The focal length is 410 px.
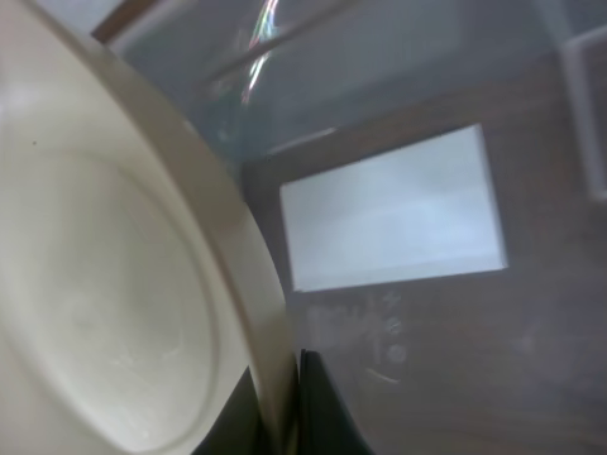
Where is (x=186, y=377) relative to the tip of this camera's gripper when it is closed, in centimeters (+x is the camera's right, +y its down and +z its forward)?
(-2.9, 1.1, 2.7)

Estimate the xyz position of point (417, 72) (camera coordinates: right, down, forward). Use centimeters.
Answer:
(6.2, -8.5, 22.9)

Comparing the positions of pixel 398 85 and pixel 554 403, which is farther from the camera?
pixel 398 85

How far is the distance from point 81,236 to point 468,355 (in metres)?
0.188

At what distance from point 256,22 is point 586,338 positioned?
0.913ft

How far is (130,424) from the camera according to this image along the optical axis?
0.137 m

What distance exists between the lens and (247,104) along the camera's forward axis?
0.301m

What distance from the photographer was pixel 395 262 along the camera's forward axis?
0.236m

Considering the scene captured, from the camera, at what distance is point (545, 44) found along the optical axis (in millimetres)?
195

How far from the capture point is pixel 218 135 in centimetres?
31.9

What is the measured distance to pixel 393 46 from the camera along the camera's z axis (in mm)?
237

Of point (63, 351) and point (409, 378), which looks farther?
point (409, 378)

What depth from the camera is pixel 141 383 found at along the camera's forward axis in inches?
5.10

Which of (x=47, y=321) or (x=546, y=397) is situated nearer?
(x=47, y=321)

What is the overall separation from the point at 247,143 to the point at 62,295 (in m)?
0.195

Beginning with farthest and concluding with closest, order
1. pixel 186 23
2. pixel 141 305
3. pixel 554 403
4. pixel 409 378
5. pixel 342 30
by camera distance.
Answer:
pixel 186 23 > pixel 342 30 > pixel 409 378 > pixel 554 403 > pixel 141 305

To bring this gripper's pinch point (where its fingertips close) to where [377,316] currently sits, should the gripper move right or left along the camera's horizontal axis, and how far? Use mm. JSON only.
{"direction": "right", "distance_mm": 49}

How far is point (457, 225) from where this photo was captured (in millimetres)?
217

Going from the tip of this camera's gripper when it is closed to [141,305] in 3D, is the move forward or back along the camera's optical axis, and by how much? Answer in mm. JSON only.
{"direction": "forward", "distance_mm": 24}

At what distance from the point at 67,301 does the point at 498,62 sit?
0.216 m

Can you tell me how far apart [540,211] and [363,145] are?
0.324 ft

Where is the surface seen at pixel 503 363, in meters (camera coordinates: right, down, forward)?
(0.096, 0.066, 0.204)

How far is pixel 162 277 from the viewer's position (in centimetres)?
11.2

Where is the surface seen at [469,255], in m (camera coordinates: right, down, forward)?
(0.084, 0.014, 0.213)

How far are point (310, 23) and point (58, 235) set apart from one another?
219mm

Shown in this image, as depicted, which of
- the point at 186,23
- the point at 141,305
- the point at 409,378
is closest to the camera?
the point at 141,305

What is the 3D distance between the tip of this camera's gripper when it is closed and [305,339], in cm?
17.9
